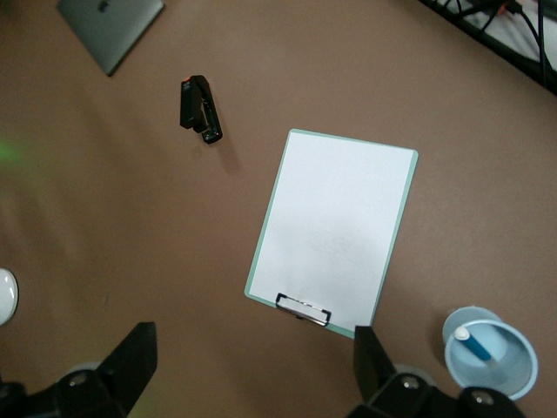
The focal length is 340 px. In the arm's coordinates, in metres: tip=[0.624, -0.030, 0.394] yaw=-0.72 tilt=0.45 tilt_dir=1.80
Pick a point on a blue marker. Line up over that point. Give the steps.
Blue marker: at (477, 345)
Where the gripper would land: (363, 280)
Offset right in the image ≈ 0.140 m
Offset up in the image ≈ -0.072 m
Image right, in the arm's axes = (cos(yaw), sin(yaw)) = (cos(-0.72), sin(-0.72)) = (0.752, -0.659)
Image up, in the arm's axes = (-sin(yaw), cos(yaw)) = (0.659, 0.752)
Move = offset right × image right + offset up × image up = 0.140 × (0.752, -0.659) + (-0.072) × (0.659, 0.752) = (0.058, -0.146) m
New position = tip + move = (0.624, -0.030) + (0.058, -0.146) = (0.682, -0.176) m
Length of the move = √(0.058² + (-0.146)²) = 0.157 m
Lined up to begin with (within 0.02 m)? 0.157 ≥ 0.02, so no
